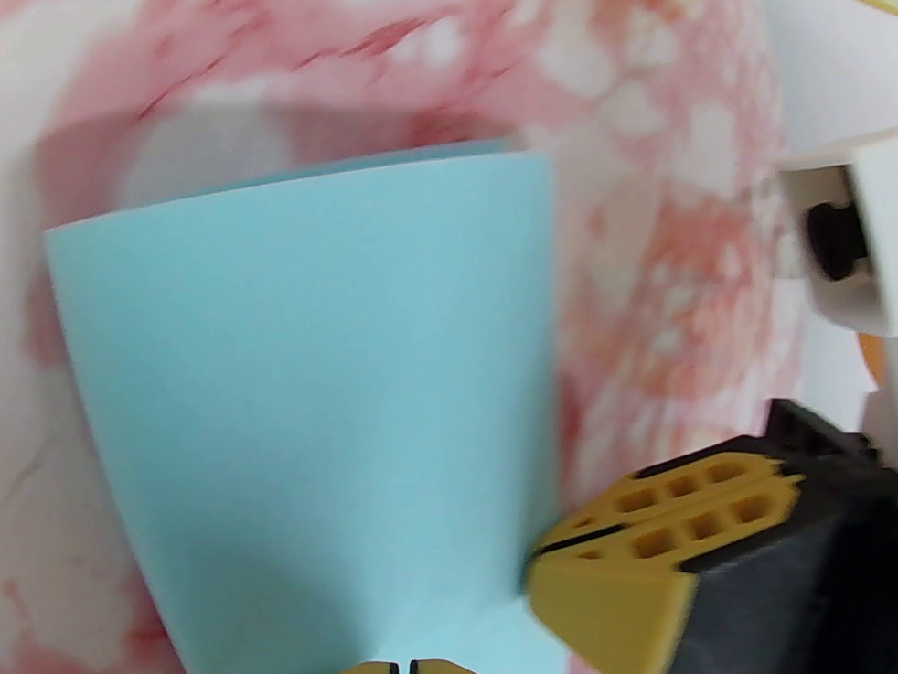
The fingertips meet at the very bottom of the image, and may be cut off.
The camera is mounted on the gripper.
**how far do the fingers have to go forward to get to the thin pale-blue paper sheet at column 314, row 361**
11 millimetres

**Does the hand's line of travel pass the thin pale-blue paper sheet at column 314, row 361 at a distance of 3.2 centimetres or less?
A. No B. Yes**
A.

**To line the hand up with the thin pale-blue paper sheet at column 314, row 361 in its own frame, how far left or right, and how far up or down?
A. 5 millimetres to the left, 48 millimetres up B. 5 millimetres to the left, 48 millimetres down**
A.

